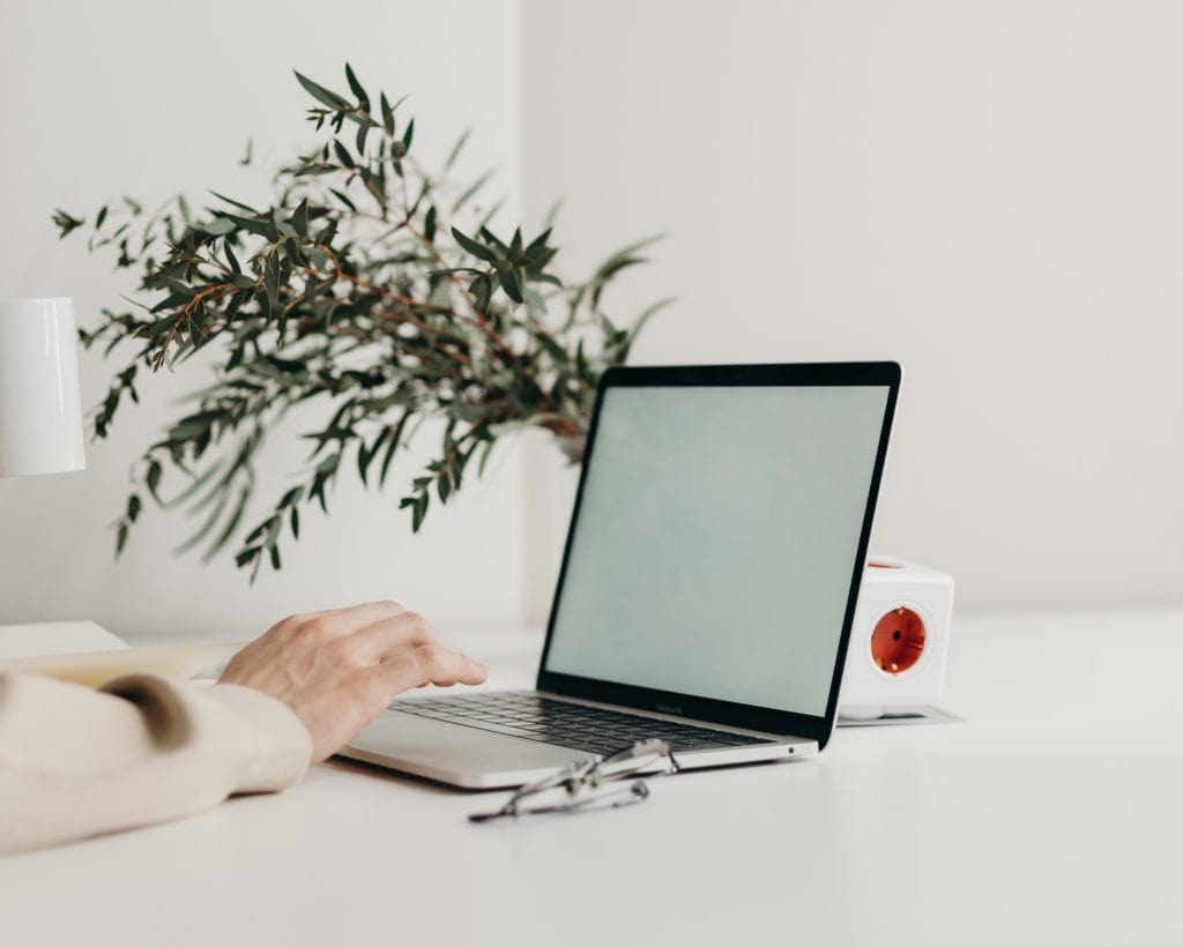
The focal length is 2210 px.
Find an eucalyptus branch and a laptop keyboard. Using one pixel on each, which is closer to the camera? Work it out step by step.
Eucalyptus branch: pixel (342, 330), depth ≈ 149.4 cm
Laptop keyboard: pixel (568, 724), depth ≈ 117.3 cm
Compare the depths: 117.3 < 149.4
Answer: laptop keyboard
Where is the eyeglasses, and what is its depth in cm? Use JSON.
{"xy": [592, 783], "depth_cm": 100.6}
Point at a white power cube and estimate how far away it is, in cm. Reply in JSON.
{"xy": [897, 641], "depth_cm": 123.7}
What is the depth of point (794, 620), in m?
1.16
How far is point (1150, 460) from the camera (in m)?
1.88
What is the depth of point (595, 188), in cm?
174.9
